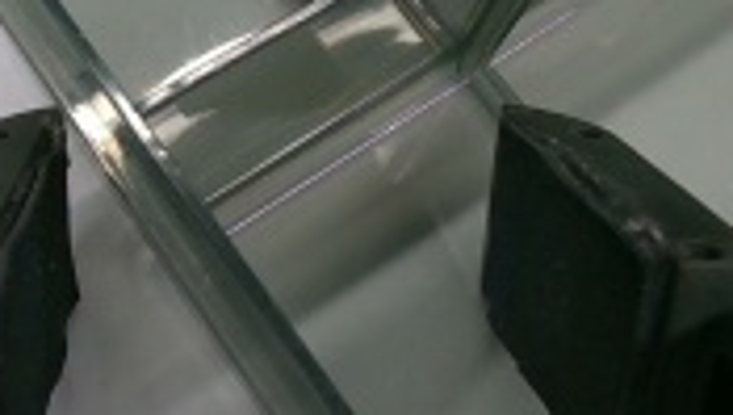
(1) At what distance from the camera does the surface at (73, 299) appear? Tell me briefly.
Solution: Close to 102 mm.
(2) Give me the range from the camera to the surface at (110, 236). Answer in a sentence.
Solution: The camera is 106 mm from the surface at (110, 236).
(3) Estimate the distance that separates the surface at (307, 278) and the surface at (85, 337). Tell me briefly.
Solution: Roughly 27 mm.
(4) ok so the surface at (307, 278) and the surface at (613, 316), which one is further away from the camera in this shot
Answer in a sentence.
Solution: It would be the surface at (307, 278).
